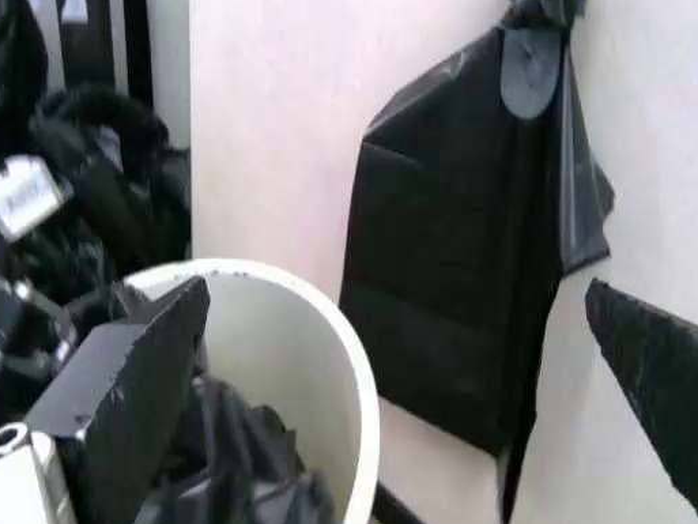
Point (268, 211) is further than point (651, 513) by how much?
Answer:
Around 0.296 metres.
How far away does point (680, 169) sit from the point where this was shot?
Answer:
Around 0.375 metres.
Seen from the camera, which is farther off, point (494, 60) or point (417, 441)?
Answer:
Point (417, 441).
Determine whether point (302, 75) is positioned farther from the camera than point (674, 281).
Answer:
Yes.
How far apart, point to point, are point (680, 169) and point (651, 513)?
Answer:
Around 0.258 metres.
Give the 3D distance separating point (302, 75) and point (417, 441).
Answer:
Around 0.423 metres.
